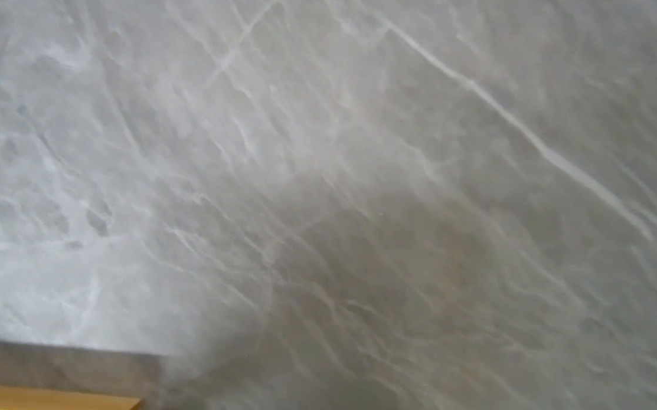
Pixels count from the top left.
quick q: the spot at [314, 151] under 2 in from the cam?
No

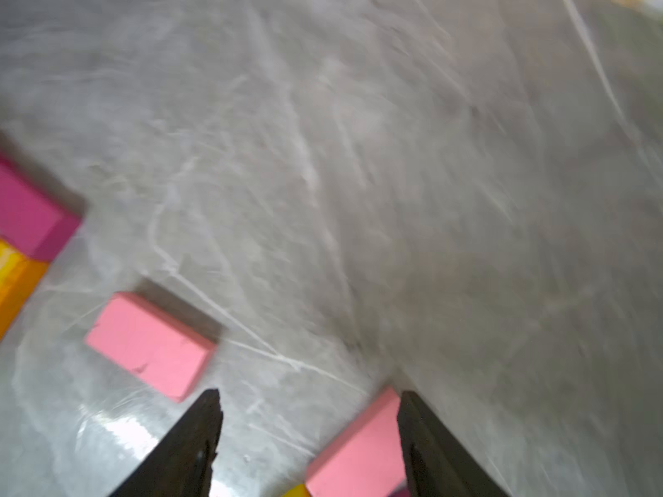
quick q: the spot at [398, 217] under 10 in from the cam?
Yes

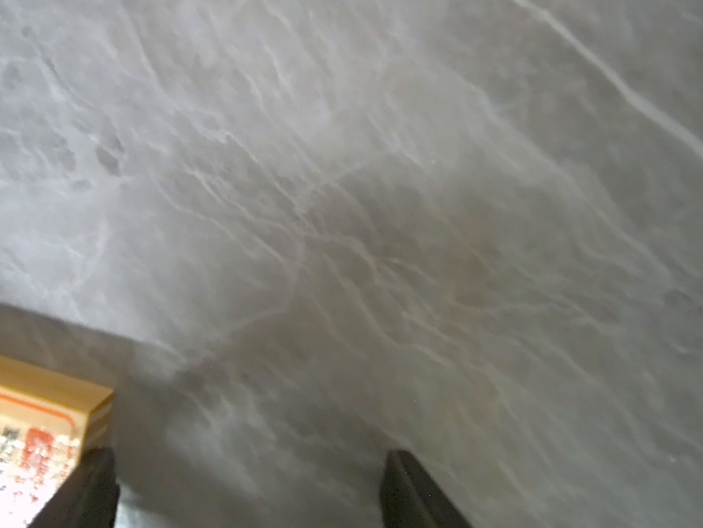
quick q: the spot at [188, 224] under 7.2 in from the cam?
Yes

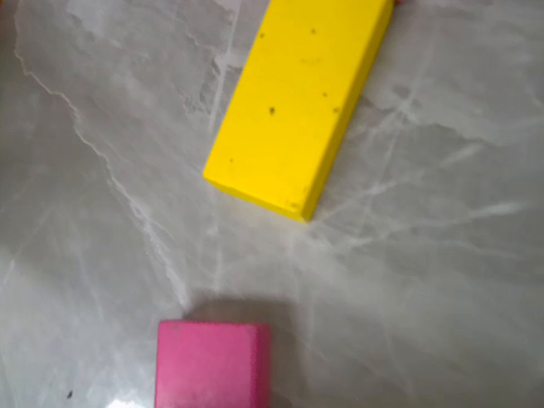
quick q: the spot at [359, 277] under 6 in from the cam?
Yes

